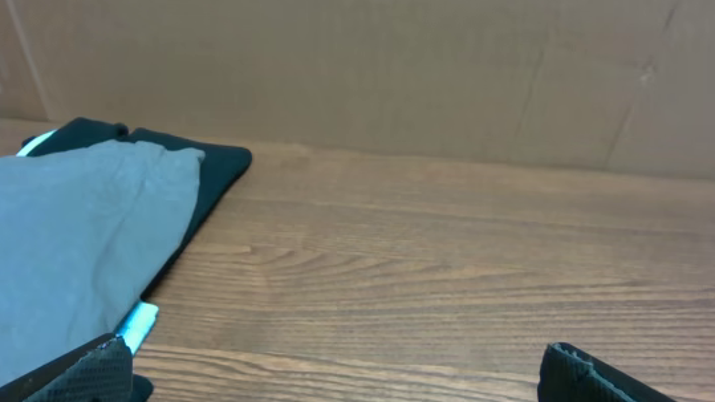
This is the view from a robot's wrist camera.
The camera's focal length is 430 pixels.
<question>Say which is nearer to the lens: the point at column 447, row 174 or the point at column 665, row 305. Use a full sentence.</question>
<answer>Between the point at column 447, row 174 and the point at column 665, row 305, the one more in the foreground is the point at column 665, row 305.</answer>
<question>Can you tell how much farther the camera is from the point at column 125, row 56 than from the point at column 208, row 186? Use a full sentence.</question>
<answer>The point at column 125, row 56 sits deeper in the scene than the point at column 208, row 186, by 10.5 cm.</answer>
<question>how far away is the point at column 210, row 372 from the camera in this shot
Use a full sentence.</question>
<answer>The camera is separated from the point at column 210, row 372 by 27.8 cm.</answer>
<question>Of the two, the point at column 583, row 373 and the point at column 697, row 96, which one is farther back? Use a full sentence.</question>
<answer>Between the point at column 583, row 373 and the point at column 697, row 96, the more distant from the lens is the point at column 697, row 96.</answer>
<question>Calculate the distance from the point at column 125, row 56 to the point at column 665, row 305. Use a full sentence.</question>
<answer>The distance of the point at column 125, row 56 from the point at column 665, row 305 is about 66.4 cm.</answer>
